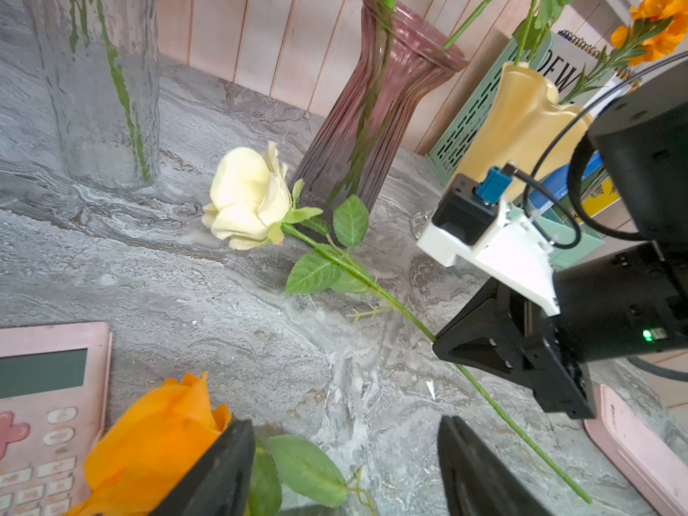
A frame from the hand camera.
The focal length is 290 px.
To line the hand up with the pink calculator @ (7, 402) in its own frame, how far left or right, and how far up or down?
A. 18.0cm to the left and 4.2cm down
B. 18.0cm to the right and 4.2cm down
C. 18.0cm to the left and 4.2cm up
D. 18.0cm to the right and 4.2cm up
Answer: A. 18.0cm to the left and 4.2cm down
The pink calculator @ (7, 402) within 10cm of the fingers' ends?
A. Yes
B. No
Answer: B. No
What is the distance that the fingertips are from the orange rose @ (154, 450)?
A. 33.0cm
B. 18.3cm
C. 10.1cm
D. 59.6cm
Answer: C. 10.1cm
